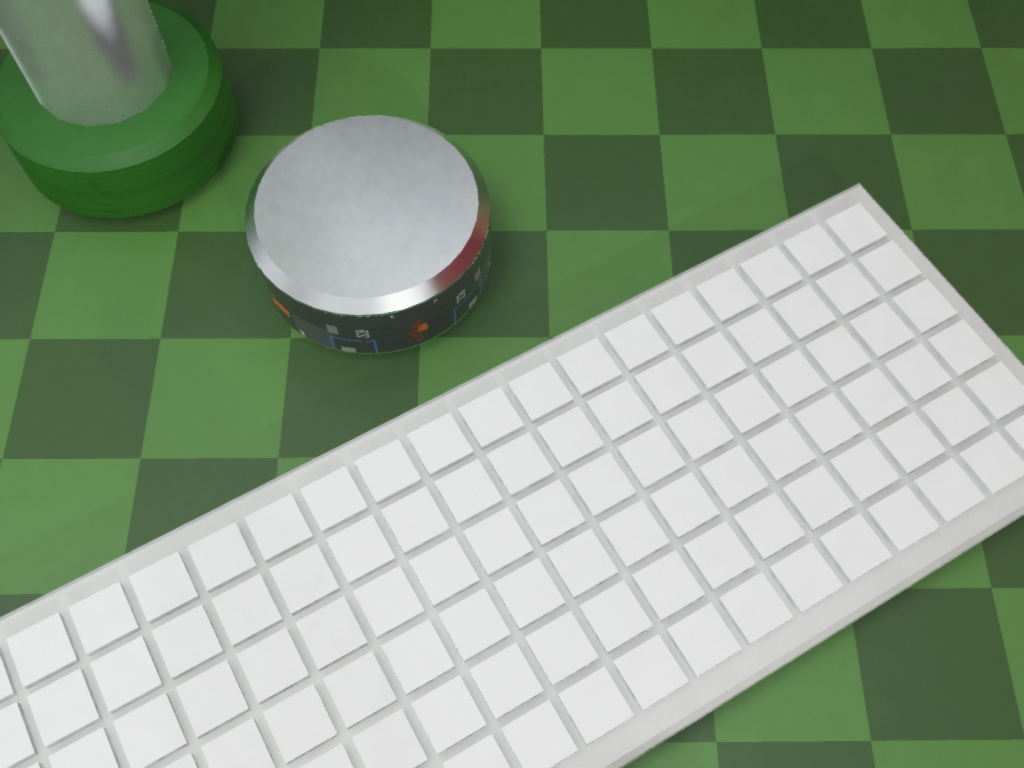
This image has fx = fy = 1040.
Operator: From the camera, how far is the can near x=371, y=233 in metres? Round it.
Robot: 0.35 m
Operator: From the camera, how far is the spot at pixel x=86, y=80 in metres? Round it.
Robot: 0.35 m
Operator: From the camera, how far is the spot at pixel x=292, y=237 in metres? Round it.
Robot: 0.35 m
Operator: From the camera, how far is the spot at pixel x=502, y=597 in metres? Round it.
Robot: 0.31 m
